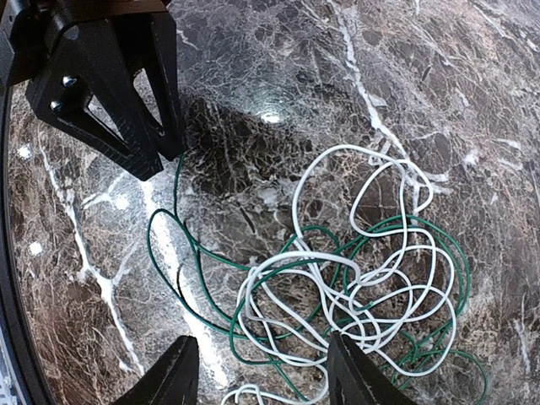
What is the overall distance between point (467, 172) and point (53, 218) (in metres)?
0.315

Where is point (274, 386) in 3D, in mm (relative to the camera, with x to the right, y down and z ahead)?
(7, 109, 149)

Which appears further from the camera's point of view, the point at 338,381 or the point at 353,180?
the point at 353,180

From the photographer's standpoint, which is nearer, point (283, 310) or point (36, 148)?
point (283, 310)

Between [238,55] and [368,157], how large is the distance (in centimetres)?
12.2

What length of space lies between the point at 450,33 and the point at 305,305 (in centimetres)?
23.7

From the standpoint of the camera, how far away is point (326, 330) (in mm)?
143

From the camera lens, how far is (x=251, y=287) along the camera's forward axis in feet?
0.519

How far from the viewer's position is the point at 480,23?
0.563ft

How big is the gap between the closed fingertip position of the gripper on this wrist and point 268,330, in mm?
63

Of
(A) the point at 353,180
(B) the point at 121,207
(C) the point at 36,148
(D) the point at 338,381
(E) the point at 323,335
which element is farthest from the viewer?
(C) the point at 36,148

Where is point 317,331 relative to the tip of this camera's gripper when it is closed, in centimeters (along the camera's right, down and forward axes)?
(3.1, 2.1, 6.0)

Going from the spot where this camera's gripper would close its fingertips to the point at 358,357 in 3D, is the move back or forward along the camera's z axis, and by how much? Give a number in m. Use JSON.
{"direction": "back", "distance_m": 0.019}

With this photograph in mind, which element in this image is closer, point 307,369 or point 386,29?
point 307,369

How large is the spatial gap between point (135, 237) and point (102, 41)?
12.8 centimetres

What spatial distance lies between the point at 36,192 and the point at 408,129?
0.308 meters

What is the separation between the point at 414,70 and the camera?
17.3cm

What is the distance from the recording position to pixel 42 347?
180 mm

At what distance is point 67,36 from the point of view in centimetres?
8.5

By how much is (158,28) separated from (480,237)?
220mm

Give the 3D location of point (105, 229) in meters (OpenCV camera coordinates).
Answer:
(-0.114, 0.019, 0.189)

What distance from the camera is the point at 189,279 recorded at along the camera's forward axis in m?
0.171

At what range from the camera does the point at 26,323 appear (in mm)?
188

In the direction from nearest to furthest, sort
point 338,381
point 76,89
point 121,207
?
point 338,381 < point 76,89 < point 121,207

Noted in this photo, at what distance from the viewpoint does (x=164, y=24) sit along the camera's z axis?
0.413 feet

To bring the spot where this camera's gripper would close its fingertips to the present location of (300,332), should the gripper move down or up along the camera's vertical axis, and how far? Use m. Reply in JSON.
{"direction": "down", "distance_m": 0.022}

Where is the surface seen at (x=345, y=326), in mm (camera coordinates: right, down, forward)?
(44, 65, 139)
